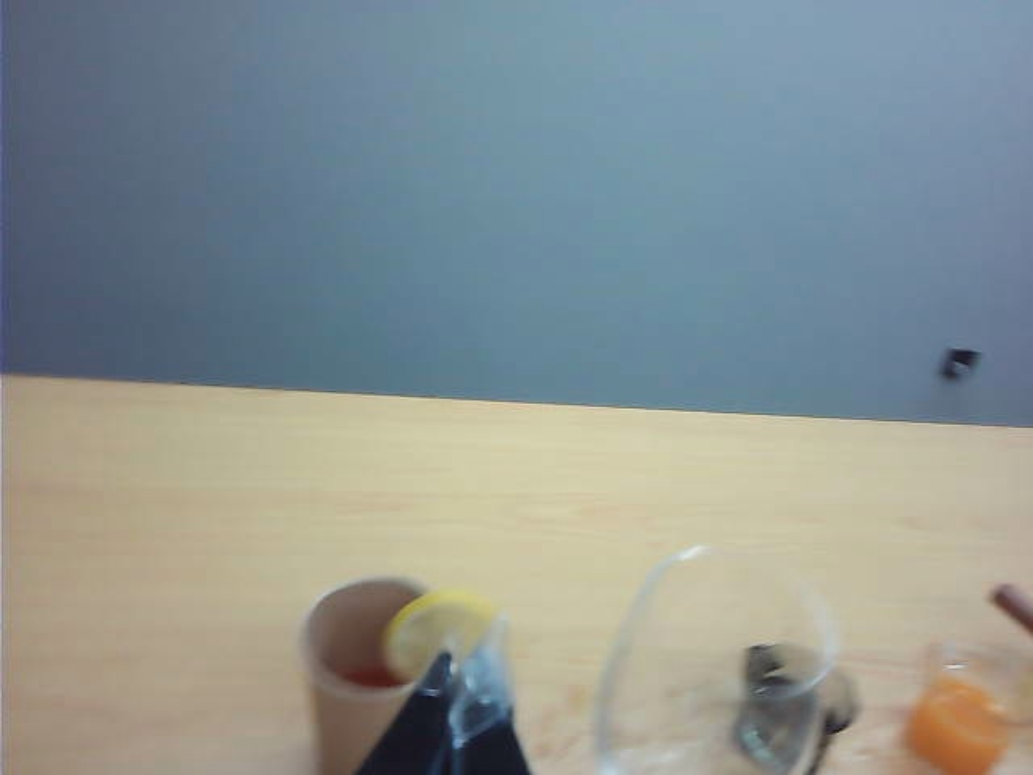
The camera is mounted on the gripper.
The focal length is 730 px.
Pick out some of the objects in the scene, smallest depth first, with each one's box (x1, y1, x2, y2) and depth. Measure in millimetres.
yellow lemon slice: [383, 589, 497, 680], 358 mm
pink cup: [300, 576, 424, 775], 393 mm
dark metal object: [733, 644, 859, 775], 402 mm
glass of orange drink: [905, 644, 1033, 775], 438 mm
clear glass bowl: [596, 546, 838, 775], 495 mm

